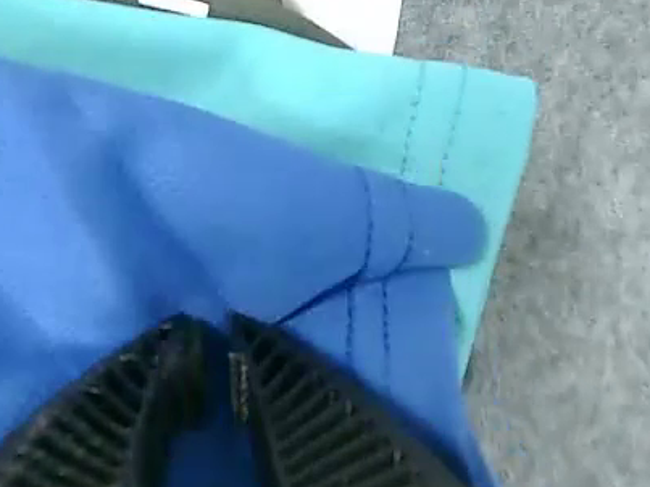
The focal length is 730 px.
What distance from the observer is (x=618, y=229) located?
22.1 cm

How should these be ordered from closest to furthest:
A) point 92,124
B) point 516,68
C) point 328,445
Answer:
1. point 328,445
2. point 92,124
3. point 516,68

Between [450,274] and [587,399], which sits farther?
[587,399]

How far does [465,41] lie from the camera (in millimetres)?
204

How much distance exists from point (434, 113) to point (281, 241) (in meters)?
0.038

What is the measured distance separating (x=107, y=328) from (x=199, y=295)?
0.018 metres

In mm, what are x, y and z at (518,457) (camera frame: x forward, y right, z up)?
(223, 56, -63)

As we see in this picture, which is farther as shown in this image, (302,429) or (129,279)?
(129,279)

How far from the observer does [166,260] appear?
13.1 centimetres

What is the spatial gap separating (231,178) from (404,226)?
0.033 m

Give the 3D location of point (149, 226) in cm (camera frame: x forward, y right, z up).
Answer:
(12.8, -3.1, 0.3)

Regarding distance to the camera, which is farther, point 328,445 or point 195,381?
point 195,381

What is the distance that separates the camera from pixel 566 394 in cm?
22.4

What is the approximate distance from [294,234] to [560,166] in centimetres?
11.2

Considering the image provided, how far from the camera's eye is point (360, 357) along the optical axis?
0.130 m

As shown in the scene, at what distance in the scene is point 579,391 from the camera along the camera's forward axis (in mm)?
225

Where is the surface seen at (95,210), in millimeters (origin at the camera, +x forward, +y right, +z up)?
(125, -40, 6)

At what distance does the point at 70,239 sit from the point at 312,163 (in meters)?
0.045

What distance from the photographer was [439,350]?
130mm

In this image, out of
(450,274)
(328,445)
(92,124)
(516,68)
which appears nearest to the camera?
(328,445)

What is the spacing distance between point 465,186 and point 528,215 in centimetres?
7.7

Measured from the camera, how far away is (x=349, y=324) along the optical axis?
13.5 cm

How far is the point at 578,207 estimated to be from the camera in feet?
0.713
